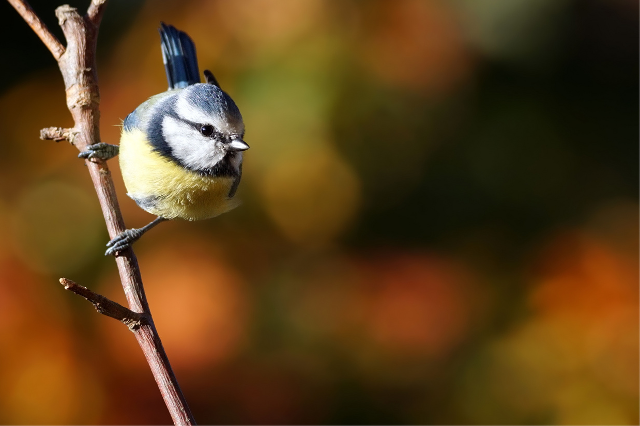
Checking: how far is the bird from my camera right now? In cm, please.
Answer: 32.1
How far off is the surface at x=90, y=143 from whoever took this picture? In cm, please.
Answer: 29.7
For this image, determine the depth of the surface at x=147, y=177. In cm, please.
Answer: 31.7
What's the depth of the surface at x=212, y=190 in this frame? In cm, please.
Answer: 31.7
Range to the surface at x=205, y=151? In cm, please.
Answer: 31.5
